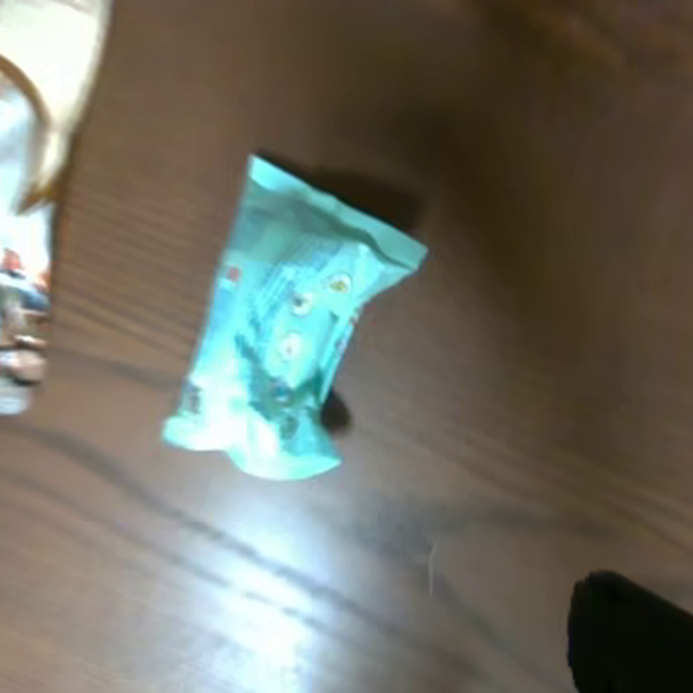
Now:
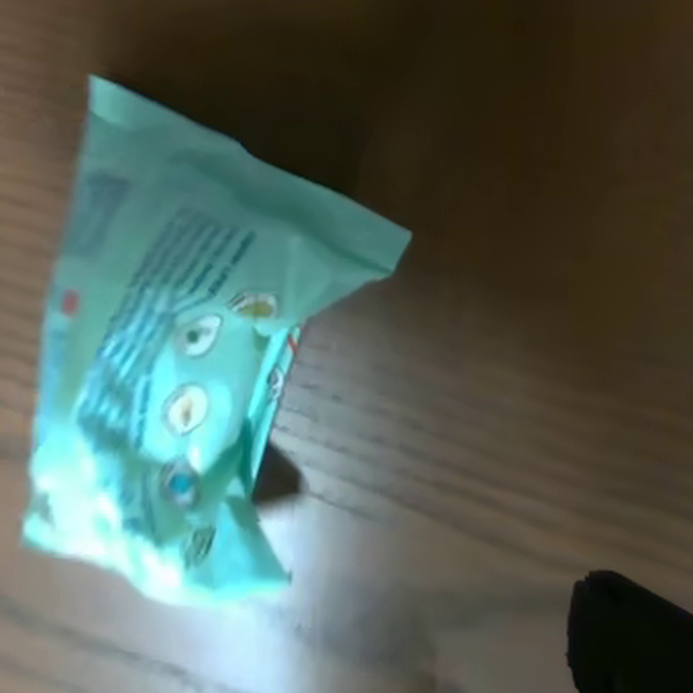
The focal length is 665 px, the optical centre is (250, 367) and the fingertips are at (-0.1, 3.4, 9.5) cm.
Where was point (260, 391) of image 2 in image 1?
[330, 349]
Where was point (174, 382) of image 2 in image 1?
[285, 328]
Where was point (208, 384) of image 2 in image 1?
[304, 335]
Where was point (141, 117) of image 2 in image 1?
[279, 180]
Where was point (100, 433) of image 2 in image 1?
[244, 347]
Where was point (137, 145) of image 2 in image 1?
[276, 195]
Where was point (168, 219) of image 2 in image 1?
[295, 232]
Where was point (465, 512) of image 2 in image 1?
[454, 447]
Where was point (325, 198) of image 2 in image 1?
[381, 228]
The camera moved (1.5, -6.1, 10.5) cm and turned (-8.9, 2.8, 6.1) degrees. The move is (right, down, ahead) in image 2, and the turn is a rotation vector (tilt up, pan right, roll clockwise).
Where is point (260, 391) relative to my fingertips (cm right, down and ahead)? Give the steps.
Match in image 1: (330, 349)
Lens distortion: small
Corrected for the turn = (330, 349) rotated by (8.9, -2.8, -6.1) degrees = (290, 238)
Disparity in y = 238 - 391 = -153 px
Pixels from centre = 238 - 367 = -129 px
Depth = (focal length * move down - pixels from centre * move ahead) / disparity = (665 * (-6.1) - (-129) * 10.5) / (-153) = (-4056.5 - (-1354.5)) / (-153) = -2702 / (-153) = 17.7 cm
Right of the camera = (x - centre x) * depth / focal length = (260 - 250) * 17.7 / 665 = 0.3 cm
Down from the camera = (y - centre y) * depth / focal length = (391 - 367) * 17.7 / 665 = 0.6 cm
Offset = (right, down, depth) - fingertips = (0.3, 0.6, 17.7) - (-0.1, 3.4, 9.5) = (0.4, -2.8, 8.2) cm
Would closing now pinch that exact spot? no
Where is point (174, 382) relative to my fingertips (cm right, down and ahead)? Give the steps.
Match in image 1: (285, 328)
Lens distortion: small
Corrected for the turn = (285, 328) rotated by (8.9, -2.8, -6.1) degrees = (243, 221)
Disparity in y = 221 - 382 = -161 px
Pixels from centre = 221 - 367 = -146 px
Depth = (focal length * move down - pixels from centre * move ahead) / disparity = (665 * (-6.1) - (-146) * 10.5) / (-161) = (-4056.5 - (-1533)) / (-161) = -2523.5 / (-161) = 15.7 cm
Right of the camera = (x - centre x) * depth / focal length = (174 - 250) * 15.7 / 665 = -1.8 cm
Down from the camera = (y - centre y) * depth / focal length = (382 - 367) * 15.7 / 665 = 0.4 cm
Offset = (right, down, depth) - fingertips = (-1.8, 0.4, 15.7) - (-0.1, 3.4, 9.5) = (-1.7, -3.0, 6.2) cm
Would closing now pinch that exact spot? no
